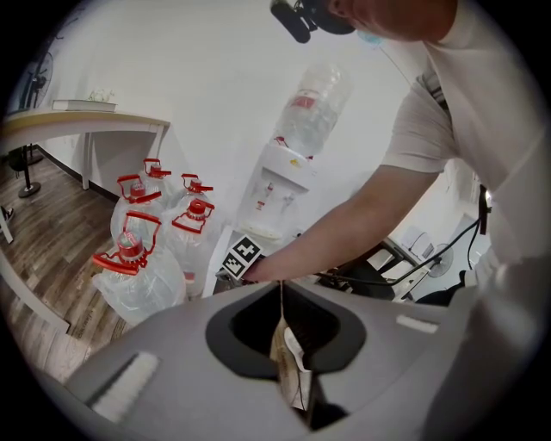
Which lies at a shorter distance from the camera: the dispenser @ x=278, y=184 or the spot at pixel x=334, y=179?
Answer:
dispenser @ x=278, y=184
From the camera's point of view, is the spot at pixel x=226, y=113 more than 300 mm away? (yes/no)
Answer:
Yes.
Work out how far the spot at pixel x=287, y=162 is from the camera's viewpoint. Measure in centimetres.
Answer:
52.1
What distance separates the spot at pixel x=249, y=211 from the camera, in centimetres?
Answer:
63.0
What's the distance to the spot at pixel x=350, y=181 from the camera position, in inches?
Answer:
35.9
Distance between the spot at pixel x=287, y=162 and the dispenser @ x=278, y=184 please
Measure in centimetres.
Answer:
10.8
